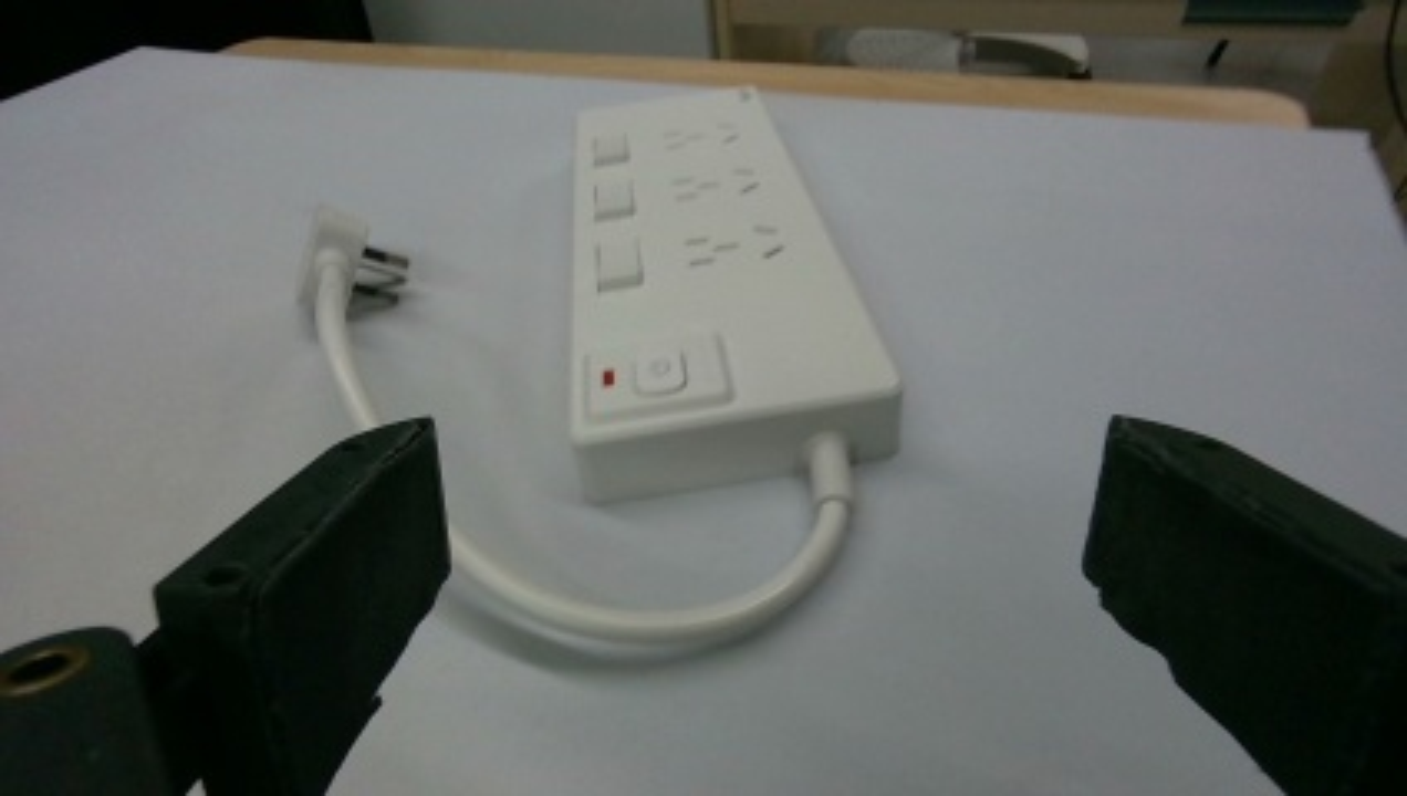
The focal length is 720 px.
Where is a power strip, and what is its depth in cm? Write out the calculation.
Position in the image: (715, 280)
Edge pixels: (571, 311), (842, 266)
Size in pixels = √((842 - 571)² + (311 - 266)²) = 275 px
Physical size ≈ 8.4 cm
Depth = focal length × physical size / size in pixels = 720 × 8.4 / 275 = 22.0 cm
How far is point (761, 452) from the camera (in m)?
0.187
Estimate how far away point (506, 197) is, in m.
0.331
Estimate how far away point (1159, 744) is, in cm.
13.6
